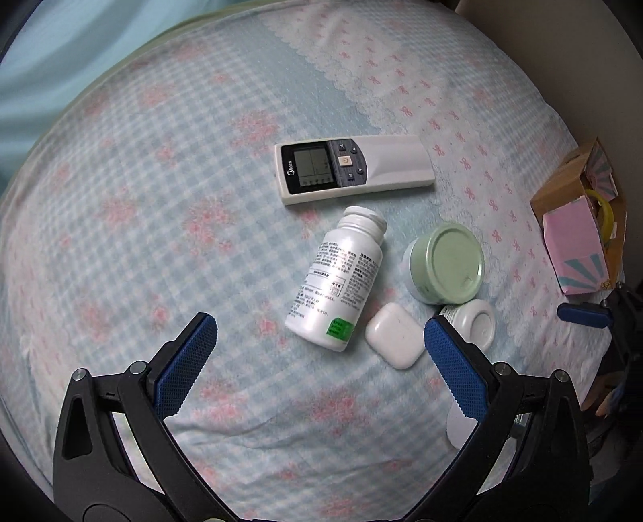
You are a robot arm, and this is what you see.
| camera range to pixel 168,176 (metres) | 0.203 |
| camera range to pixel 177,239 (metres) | 0.194 |
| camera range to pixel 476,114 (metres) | 0.276 |
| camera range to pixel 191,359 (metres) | 0.082 |
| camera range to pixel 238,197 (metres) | 0.209 |
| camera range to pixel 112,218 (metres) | 0.186 |
